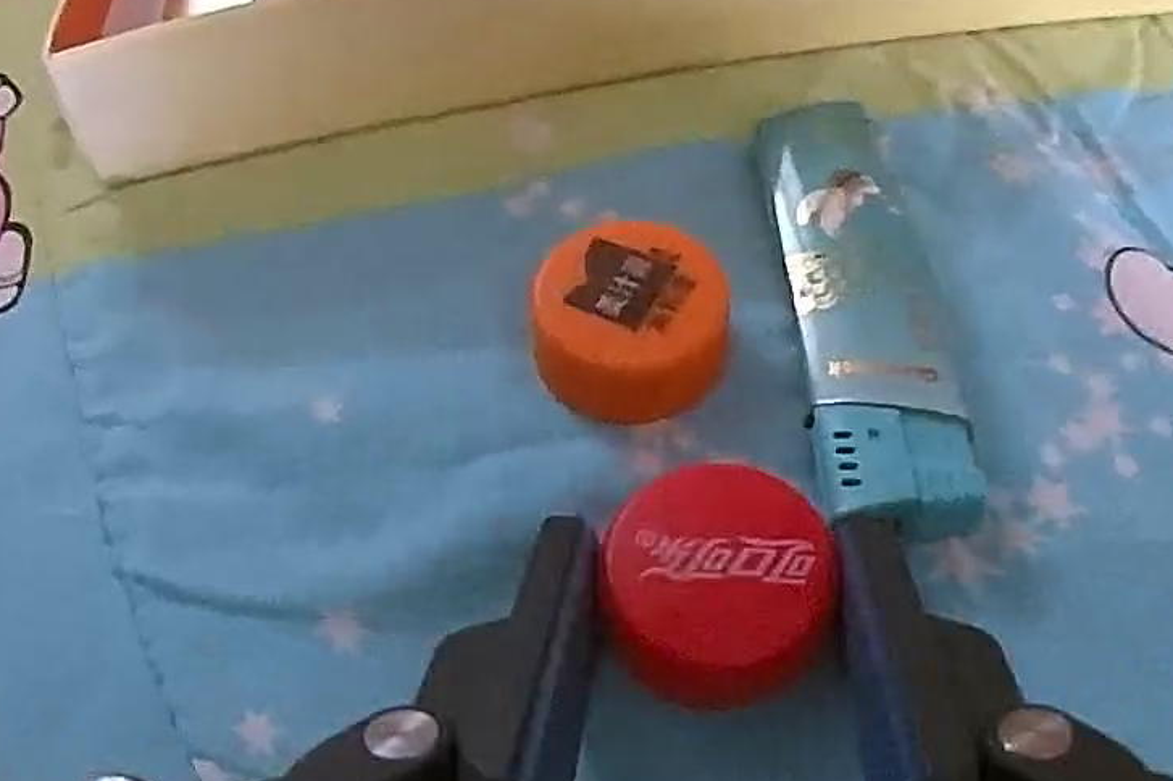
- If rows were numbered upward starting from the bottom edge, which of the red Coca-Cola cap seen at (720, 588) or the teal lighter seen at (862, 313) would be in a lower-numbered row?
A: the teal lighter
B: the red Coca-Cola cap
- B
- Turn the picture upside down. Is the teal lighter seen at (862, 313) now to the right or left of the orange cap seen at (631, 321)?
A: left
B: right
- A
